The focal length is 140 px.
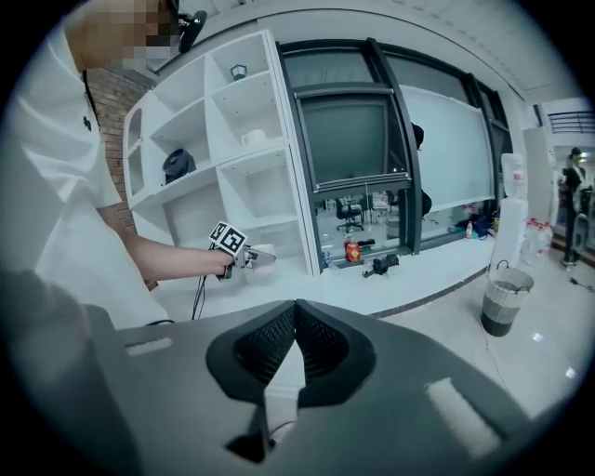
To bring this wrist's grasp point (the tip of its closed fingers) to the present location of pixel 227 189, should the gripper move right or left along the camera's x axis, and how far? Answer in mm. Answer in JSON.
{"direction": "left", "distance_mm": 273}

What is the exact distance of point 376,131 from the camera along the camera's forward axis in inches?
38.43

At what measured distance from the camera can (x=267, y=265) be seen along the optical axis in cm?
43.0

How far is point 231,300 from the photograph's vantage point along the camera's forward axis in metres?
0.486

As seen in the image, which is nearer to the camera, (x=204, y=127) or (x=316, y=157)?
(x=204, y=127)

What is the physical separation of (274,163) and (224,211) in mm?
443

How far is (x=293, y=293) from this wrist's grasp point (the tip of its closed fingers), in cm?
40.6

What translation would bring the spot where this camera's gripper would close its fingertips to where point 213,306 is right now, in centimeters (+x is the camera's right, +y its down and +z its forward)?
(-31.7, 22.8, 35.3)

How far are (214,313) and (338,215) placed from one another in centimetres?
111.1

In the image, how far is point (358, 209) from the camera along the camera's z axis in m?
1.184

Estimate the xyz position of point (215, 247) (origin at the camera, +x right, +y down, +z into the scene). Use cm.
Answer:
(-23.5, 4.1, 36.6)

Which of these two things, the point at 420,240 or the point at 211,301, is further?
the point at 420,240

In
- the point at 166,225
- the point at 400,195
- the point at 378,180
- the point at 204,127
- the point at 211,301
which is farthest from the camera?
the point at 400,195

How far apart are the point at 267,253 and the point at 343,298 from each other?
77.1 centimetres

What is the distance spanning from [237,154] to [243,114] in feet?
1.222

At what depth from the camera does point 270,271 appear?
441mm

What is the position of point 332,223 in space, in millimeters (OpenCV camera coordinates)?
(308, -87, 1223)

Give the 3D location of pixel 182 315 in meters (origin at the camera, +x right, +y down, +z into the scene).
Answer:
(-0.448, 0.321, 0.410)

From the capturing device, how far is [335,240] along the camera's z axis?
1281 millimetres

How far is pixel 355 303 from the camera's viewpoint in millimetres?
928

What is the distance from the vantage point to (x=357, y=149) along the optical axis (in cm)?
102.2

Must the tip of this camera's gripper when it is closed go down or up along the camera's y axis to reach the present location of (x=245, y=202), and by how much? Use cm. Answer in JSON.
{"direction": "up", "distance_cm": 20.7}

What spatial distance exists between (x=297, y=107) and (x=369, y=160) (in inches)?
28.68

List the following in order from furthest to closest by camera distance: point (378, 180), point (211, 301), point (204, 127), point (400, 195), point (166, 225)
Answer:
point (400, 195) > point (378, 180) > point (166, 225) > point (204, 127) > point (211, 301)

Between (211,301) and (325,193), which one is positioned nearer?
(211,301)

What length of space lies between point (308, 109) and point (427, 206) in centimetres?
131.4

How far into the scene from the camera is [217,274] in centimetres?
36.5
